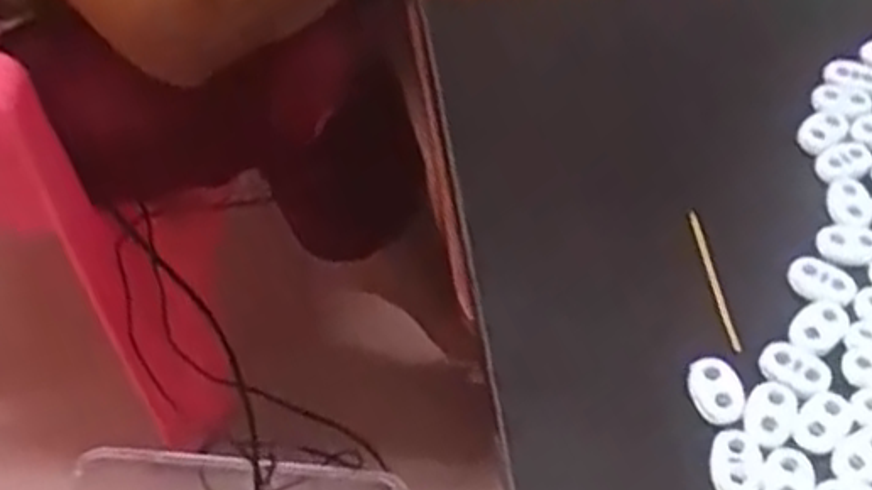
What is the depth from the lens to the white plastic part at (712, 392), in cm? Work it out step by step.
Opposite edges: (716, 357), (716, 426)
Actual size across the view ≈ 2.1 cm
Size in the image = 426 − 357 = 69 px
Focal length ≈ 1110 px
Distance from the camera = focal length × actual size / size in the image = 1110 × 2.1 / 69 = 33.8 cm
